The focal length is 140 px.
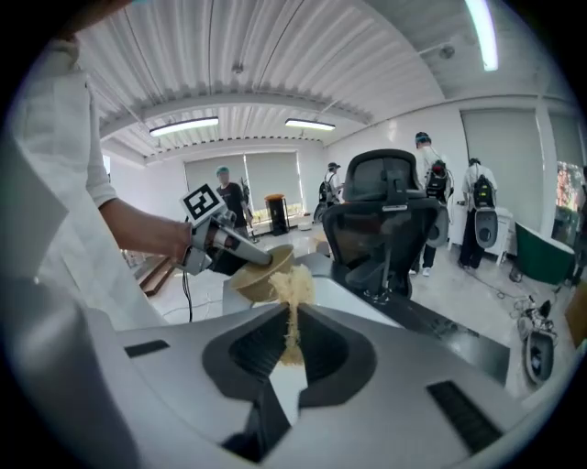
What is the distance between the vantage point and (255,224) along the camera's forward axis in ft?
13.36

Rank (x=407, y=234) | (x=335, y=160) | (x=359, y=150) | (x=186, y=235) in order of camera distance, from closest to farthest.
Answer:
1. (x=186, y=235)
2. (x=407, y=234)
3. (x=359, y=150)
4. (x=335, y=160)

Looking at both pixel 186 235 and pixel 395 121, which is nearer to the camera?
pixel 186 235

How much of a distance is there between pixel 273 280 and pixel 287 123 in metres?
3.06

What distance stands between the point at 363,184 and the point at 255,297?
51.6cm

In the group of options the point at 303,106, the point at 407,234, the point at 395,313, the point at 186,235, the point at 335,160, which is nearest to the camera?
the point at 186,235

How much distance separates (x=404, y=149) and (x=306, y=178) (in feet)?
9.38

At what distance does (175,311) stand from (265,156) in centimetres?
424.0

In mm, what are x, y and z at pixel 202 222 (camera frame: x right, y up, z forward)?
(-153, 21, 202)

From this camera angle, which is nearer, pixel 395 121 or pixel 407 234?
pixel 407 234

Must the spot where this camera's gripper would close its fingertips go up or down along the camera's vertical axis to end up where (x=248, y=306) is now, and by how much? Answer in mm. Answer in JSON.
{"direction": "down", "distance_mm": 171}

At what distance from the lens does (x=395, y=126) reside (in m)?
2.21

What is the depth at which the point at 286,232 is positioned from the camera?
13.139 feet

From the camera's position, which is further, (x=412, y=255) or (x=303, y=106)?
(x=303, y=106)

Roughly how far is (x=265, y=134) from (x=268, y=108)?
119.4 cm

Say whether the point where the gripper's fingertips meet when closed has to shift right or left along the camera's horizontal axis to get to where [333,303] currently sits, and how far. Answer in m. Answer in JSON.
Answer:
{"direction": "right", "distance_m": 0.120}

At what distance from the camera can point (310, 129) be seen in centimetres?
320.5

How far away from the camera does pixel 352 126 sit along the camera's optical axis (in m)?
2.95

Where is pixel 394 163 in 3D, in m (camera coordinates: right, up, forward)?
(0.365, 0.265, 0.412)

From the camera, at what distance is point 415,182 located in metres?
0.43

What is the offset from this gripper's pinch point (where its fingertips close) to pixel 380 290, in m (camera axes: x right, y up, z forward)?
(0.246, -0.105, 0.235)

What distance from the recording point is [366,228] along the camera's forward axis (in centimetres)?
53.8

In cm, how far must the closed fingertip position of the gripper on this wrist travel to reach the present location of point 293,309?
1.0

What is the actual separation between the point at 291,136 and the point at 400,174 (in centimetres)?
432.7

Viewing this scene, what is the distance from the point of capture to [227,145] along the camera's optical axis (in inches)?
123.52

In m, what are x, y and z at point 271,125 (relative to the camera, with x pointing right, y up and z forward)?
(-0.582, 2.690, 2.860)

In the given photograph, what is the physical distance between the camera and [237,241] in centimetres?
22.7
